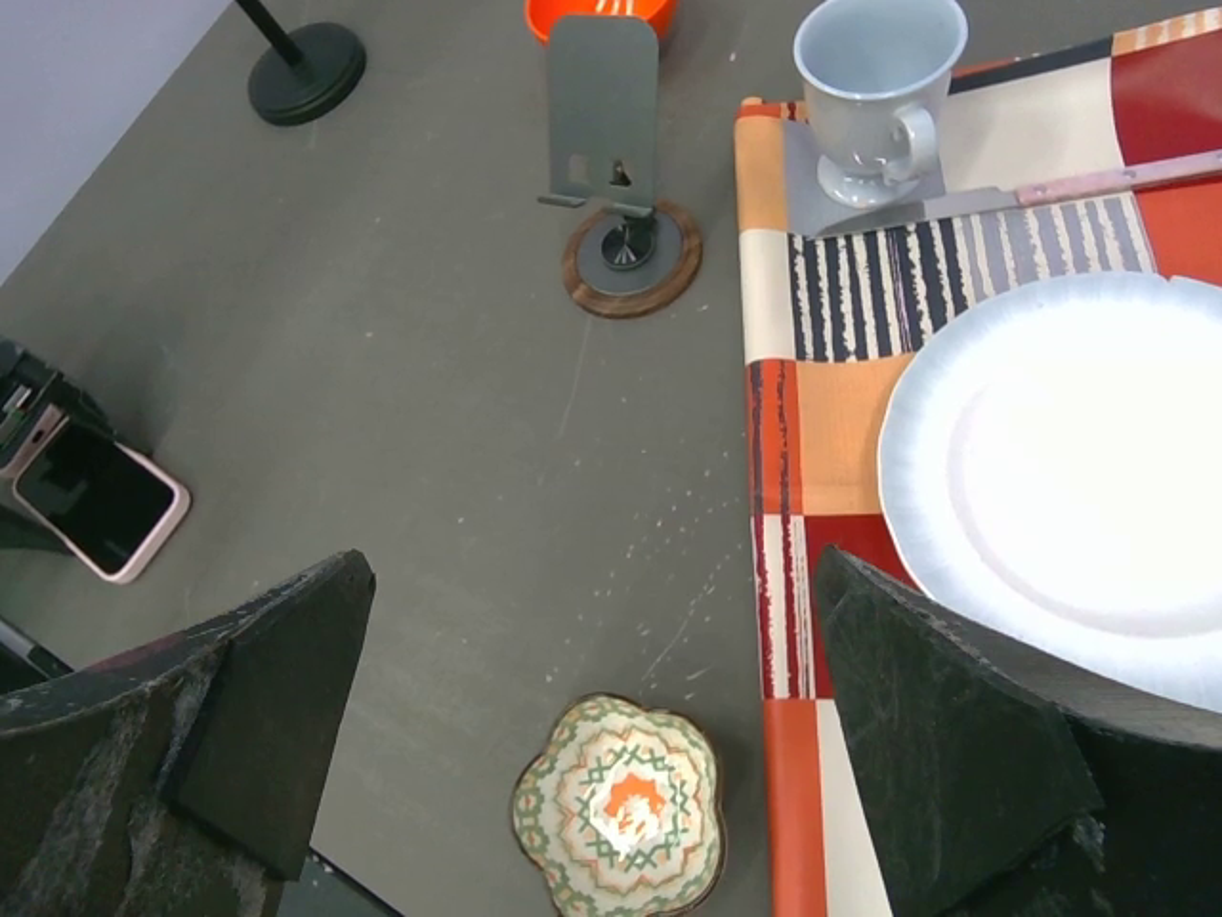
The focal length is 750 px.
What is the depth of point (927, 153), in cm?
37.9
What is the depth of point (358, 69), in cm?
65.2
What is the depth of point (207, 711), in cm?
8.8
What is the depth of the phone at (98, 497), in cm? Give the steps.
Physical size ≈ 7.5 cm
Endpoints: (65, 542), (134, 451)
Size in the image = sqrt((134 - 65)^2 + (542 - 451)^2) = 114 px
Depth = focal length * physical size / size in the image = 750 * 7.5 / 114 = 49.3 cm
